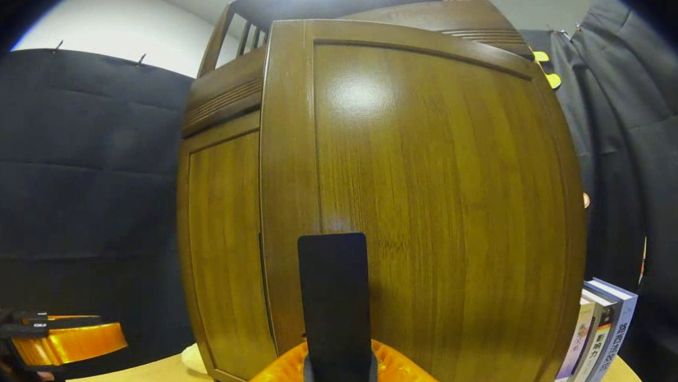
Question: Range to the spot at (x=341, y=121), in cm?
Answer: 18.0 centimeters

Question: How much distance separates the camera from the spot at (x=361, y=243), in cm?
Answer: 10.9 centimeters

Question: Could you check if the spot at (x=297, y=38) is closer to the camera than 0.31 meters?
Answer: Yes

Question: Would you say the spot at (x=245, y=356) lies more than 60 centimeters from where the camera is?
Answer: No

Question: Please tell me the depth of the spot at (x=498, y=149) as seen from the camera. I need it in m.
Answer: 0.189 meters

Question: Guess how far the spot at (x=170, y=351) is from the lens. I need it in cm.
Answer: 75.5 centimeters

